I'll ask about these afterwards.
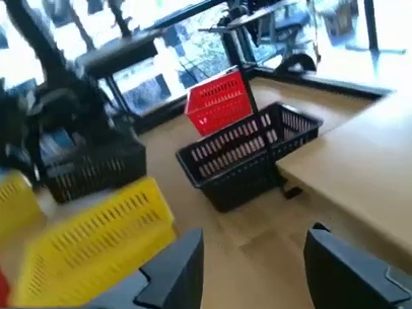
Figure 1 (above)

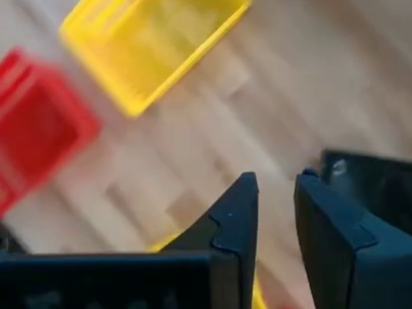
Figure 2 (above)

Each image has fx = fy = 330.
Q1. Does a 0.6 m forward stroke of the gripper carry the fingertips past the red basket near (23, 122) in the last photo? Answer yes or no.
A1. Yes

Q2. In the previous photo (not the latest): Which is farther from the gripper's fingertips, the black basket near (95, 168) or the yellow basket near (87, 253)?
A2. black basket

